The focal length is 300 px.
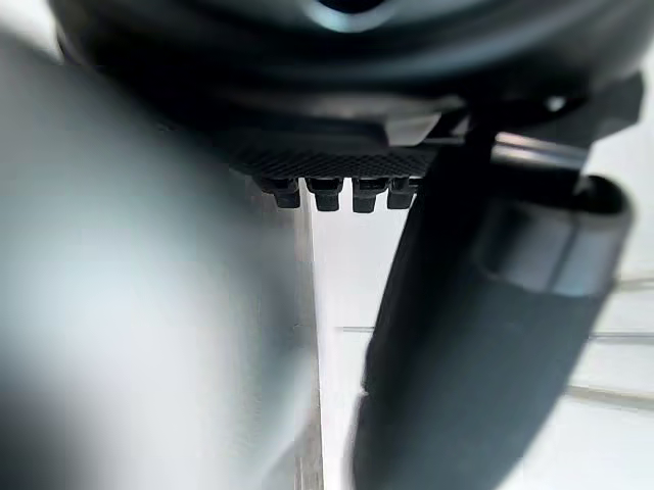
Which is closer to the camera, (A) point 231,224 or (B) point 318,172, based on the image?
(B) point 318,172

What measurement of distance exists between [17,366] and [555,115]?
11.1 centimetres

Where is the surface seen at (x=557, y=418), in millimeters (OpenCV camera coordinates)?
(161, 118, 227)

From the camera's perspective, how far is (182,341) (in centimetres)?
8.2

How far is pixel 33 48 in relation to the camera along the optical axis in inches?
3.13

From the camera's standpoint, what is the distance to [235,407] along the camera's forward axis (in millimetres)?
116

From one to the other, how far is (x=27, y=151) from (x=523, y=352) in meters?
0.108

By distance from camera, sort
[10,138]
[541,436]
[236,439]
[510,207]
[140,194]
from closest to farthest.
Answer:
1. [510,207]
2. [10,138]
3. [140,194]
4. [236,439]
5. [541,436]

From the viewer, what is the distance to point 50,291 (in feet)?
0.223

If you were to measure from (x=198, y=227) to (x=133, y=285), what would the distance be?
0.031 meters

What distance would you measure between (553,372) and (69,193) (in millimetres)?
107

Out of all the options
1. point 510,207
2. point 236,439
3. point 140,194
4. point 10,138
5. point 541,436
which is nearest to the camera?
point 510,207

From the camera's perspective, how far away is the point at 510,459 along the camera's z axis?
0.053 m

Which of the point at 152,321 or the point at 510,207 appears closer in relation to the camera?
the point at 510,207

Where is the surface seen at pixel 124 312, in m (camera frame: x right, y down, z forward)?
(-0.045, 0.011, 0.063)

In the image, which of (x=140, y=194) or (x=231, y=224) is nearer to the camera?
(x=140, y=194)

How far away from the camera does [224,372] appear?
4.12 inches

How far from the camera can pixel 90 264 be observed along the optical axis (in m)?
0.077

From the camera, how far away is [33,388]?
0.209 ft

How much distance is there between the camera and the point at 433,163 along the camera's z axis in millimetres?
52

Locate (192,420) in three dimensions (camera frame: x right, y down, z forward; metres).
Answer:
(-0.043, 0.046, 0.086)

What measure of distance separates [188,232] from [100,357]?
1.55 inches

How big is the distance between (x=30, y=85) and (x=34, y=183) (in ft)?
0.080
